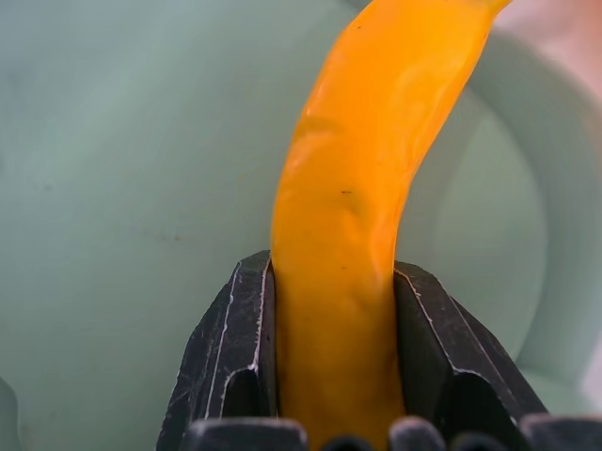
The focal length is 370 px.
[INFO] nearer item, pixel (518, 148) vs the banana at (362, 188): the banana at (362, 188)
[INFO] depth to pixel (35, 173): 13 cm
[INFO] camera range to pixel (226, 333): 6 cm
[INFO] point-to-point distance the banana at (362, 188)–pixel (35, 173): 12 cm
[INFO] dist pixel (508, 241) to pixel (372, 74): 7 cm
